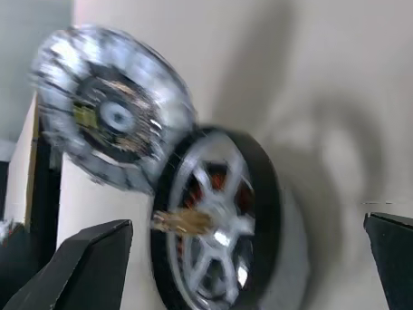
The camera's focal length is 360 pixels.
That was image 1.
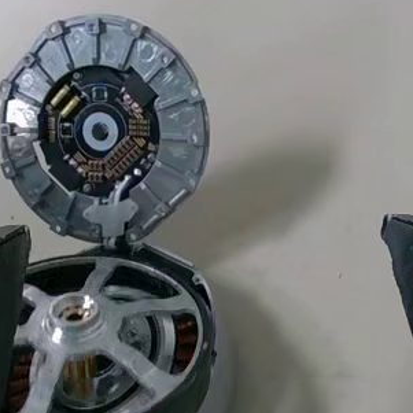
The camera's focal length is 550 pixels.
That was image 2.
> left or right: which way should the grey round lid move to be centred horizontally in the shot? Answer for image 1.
right
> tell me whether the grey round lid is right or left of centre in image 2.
left
